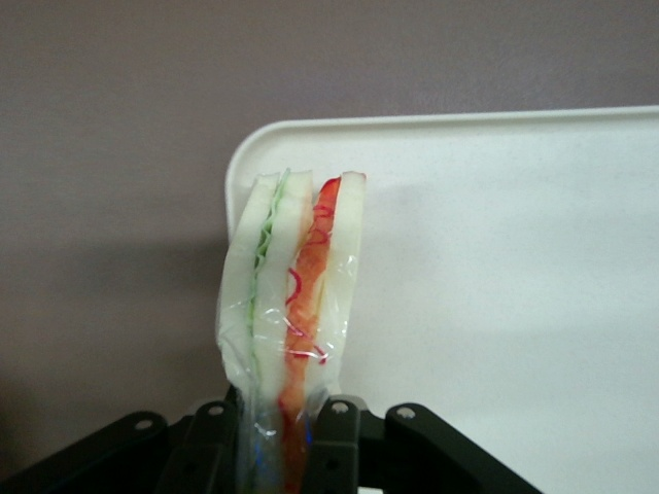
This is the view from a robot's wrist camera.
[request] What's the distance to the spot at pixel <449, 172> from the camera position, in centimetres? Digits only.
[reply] 21.3
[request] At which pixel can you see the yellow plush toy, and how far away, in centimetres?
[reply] can't see any yellow plush toy
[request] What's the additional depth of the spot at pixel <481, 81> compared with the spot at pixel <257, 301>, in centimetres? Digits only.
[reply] 6.0
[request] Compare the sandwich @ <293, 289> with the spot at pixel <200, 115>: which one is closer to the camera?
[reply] sandwich @ <293, 289>
